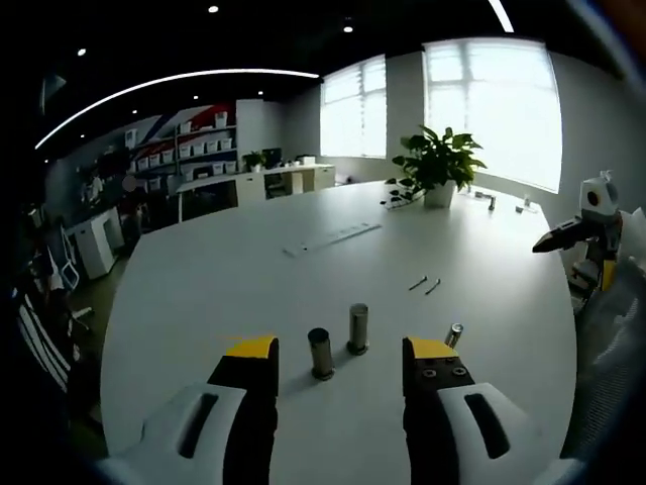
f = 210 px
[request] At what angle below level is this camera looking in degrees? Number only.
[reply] 24
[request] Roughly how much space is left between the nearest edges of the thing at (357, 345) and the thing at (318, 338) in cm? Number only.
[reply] 3.3
